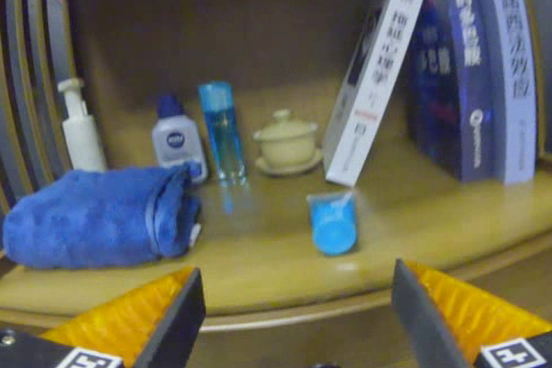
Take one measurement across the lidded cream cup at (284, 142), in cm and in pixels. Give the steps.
Actual span ≈ 7.4 cm
Edges: (256, 145), (317, 140)
Span in pixels = √((317 - 256)² + (145 - 140)²) = 61 px
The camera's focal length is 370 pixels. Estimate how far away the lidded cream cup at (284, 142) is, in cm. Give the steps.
Distance = focal length × actual span / span in pixels = 370 × 7.4 / 61 = 44.9 cm
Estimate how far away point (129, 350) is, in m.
0.08
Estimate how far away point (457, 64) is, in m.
0.32
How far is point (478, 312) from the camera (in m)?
0.10
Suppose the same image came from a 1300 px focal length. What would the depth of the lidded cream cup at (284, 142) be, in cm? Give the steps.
Distance = focal length × actual span / span in pixels = 1300 × 7.4 / 61 = 157.7 cm
